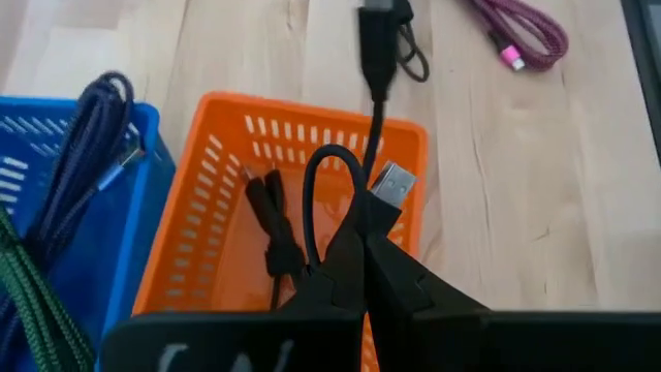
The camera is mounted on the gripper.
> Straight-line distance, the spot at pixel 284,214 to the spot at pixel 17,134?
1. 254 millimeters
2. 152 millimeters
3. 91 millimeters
2
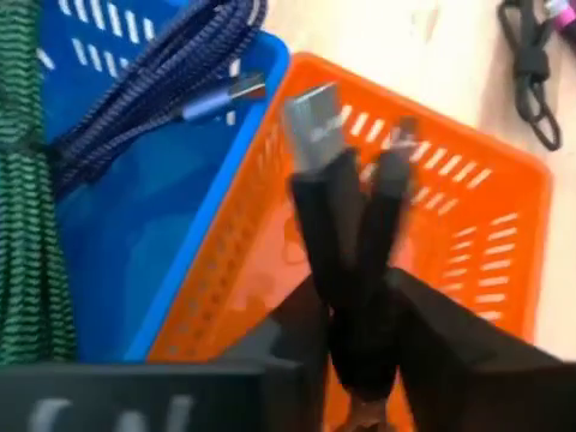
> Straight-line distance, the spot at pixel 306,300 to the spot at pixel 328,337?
10 millimeters
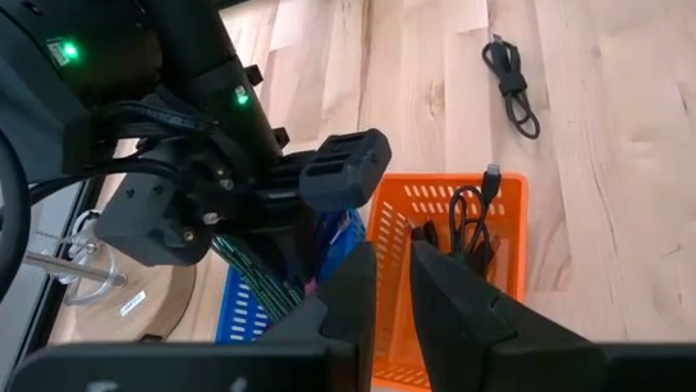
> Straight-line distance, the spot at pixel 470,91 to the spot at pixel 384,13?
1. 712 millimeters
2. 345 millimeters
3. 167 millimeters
3
